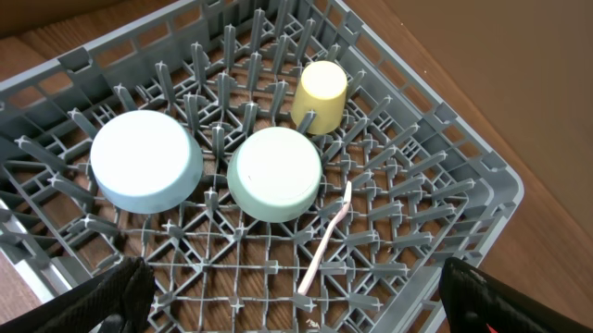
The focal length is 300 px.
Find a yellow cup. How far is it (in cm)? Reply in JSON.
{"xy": [321, 92], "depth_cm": 37.0}
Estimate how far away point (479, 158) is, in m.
0.430
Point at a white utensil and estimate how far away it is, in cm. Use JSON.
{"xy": [324, 244], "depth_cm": 37.9}
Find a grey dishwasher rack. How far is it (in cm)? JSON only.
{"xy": [445, 121], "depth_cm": 43.6}
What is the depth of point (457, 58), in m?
0.559
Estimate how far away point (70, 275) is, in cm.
32.1
